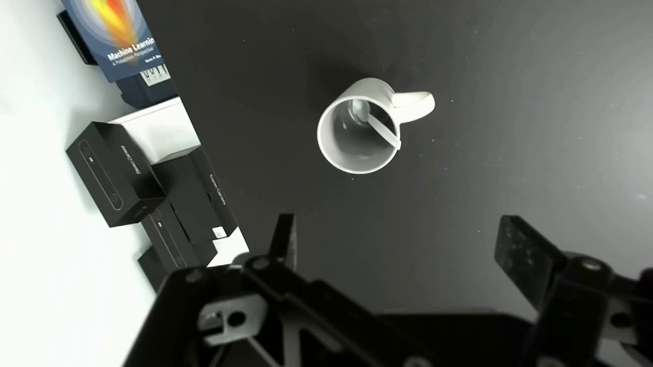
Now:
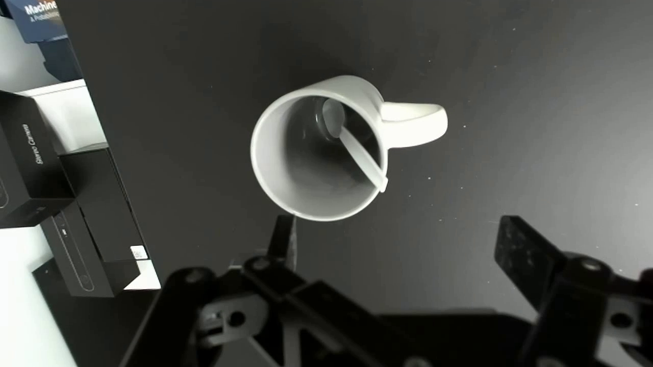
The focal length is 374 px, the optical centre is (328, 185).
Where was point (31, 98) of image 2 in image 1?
[120, 124]
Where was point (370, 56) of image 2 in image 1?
[380, 62]
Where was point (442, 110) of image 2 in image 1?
[430, 95]
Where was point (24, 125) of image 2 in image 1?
[122, 146]
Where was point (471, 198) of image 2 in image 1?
[464, 150]
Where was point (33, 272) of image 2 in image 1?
[138, 260]
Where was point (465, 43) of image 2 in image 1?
[443, 45]
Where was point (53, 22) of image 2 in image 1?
[130, 64]
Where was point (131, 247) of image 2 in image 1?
[213, 229]
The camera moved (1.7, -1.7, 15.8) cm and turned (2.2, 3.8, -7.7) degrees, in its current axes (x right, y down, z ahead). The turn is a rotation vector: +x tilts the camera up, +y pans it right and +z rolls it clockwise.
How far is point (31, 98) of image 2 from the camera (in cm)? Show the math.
Same point in image 1: (120, 124)
Lens distortion: small
Corrected for the turn = (120, 124) rotated by (-2.2, -3.8, 7.7) degrees = (98, 107)
Disparity in x = 98 − 31 = 67 px
Pixels from centre = 98 − 328 = -230 px
Depth = (focal length × move right − pixels from centre × move ahead) ÷ disparity = (374 × 1.7 − (-230) × 15.8) ÷ 67 = (635.8 − (-3634)) ÷ 67 = 4269.8 ÷ 67 = 63.7 cm
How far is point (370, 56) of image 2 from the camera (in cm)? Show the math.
Same point in image 1: (380, 62)
Lens distortion: small
Corrected for the turn = (380, 62) rotated by (-2.2, -3.8, 7.7) degrees = (369, 85)
Disparity in y = 85 − 56 = 29 px
Pixels from centre = 85 − 185 = -100 px
Depth = (focal length × move down − pixels from centre × move ahead) ÷ disparity = (374 × (-1.7) − (-100) × 15.8) ÷ 29 = (-635.8 − (-1580)) ÷ 29 = 944.2 ÷ 29 = 32.6 cm
